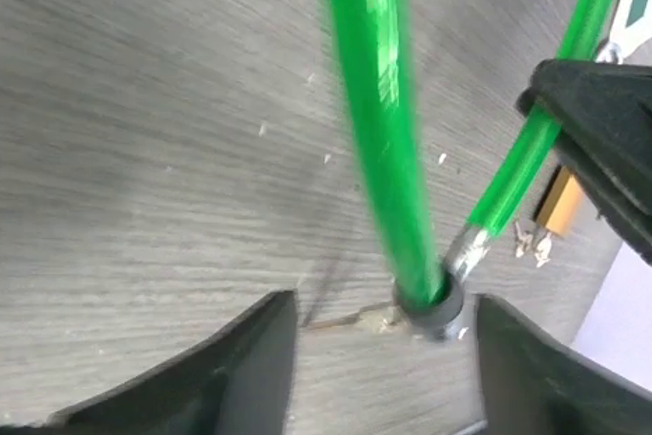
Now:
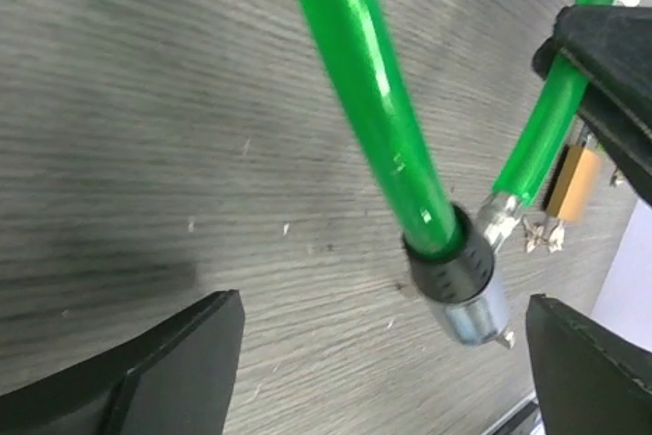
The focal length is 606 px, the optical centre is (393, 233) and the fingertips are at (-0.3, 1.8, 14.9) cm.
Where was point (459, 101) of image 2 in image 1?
[472, 92]
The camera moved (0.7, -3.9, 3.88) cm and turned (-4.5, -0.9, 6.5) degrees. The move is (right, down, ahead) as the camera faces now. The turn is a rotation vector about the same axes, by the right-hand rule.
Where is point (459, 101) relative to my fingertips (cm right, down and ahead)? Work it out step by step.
Match in image 1: (472, 92)
Lens distortion: small
With the camera's turn undone = (472, 92) rotated by (4.5, 0.9, -6.5) degrees = (464, 32)
Parallax in y = 32 - 101 = -69 px
Pixels from centre = 32 - 233 = -201 px
Depth = (focal length · move down - pixels from centre · move ahead) / parallax = (606 · (-3.9) - (-201) · 3.88) / (-69) = (-2363.4 - (-779.88)) / (-69) = -1583.52 / (-69) = 22.9 cm
Right of the camera = (x - centre x) · depth / focal length = (459 - 393) · 22.9 / 606 = 2.5 cm
Down from the camera = (y - centre y) · depth / focal length = (101 - 233) · 22.9 / 606 = -5.0 cm
Offset = (right, down, depth) - fingertips = (2.5, -5.0, 22.9) - (-0.3, 1.8, 14.9) = (2.8, -6.8, 8.0) cm
Would the fingertips close on that exact spot? no
